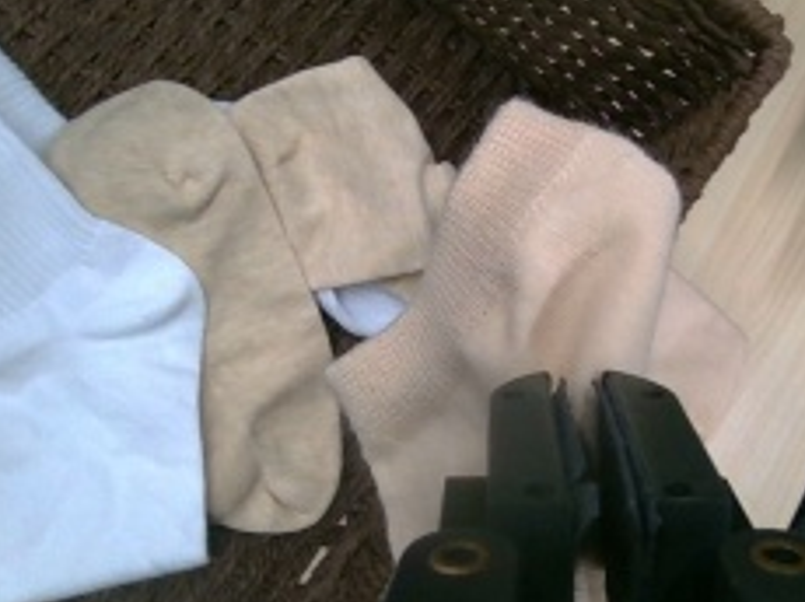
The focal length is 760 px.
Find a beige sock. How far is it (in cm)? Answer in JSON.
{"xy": [152, 159], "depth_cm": 25.9}
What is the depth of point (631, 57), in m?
0.284
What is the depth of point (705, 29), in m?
0.252
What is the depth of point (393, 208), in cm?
28.6
